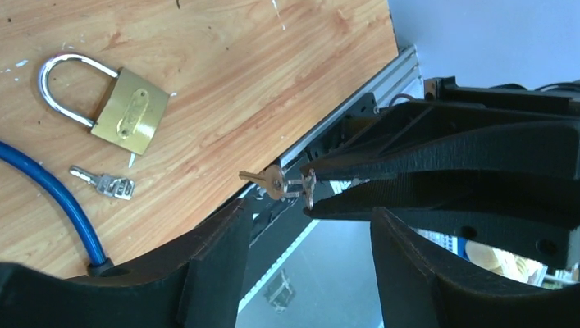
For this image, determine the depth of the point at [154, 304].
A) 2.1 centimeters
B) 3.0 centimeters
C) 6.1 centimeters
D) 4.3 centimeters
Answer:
C
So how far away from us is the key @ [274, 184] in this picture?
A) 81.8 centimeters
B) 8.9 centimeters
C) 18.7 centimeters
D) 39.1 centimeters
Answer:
C
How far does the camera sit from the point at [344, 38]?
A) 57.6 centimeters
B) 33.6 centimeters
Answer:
A
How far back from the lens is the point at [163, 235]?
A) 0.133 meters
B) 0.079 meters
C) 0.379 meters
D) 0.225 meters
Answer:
C
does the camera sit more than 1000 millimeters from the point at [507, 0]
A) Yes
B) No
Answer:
B
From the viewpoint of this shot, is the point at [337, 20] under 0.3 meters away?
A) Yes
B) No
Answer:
B
